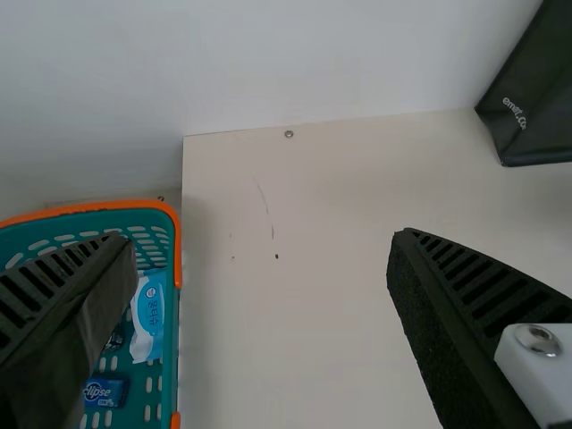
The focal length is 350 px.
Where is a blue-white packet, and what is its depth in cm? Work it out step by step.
Pixel: (147, 301)
Edge pixels: (145, 360), (149, 270)
Size in pixels = √((149 - 145)² + (360 - 270)²) = 90 px
Physical size ≈ 13.5 cm
Distance = focal length × physical size / size in pixels = 350 × 13.5 / 90 = 52.5 cm
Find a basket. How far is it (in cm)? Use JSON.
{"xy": [30, 236], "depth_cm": 46.3}
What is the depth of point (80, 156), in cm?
56.8
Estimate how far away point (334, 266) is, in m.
0.457
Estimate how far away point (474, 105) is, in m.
0.582
